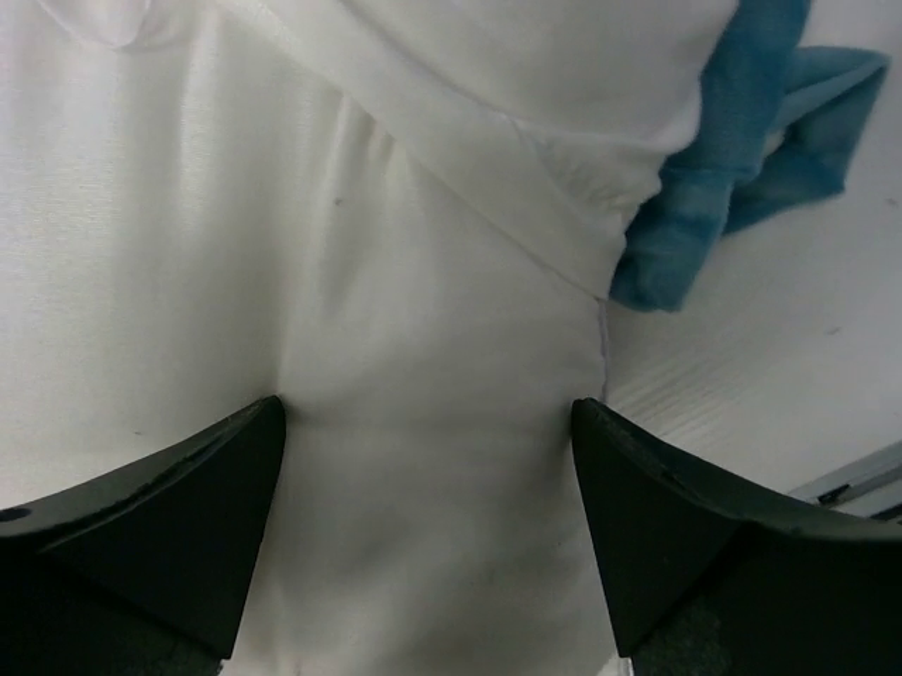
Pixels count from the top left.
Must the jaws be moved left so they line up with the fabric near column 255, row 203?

Yes

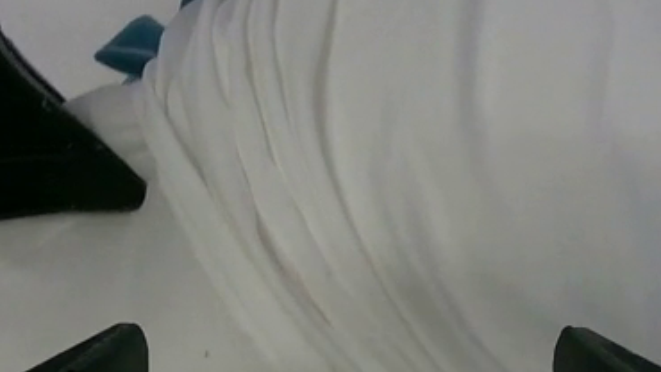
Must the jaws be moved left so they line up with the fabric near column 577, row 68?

No

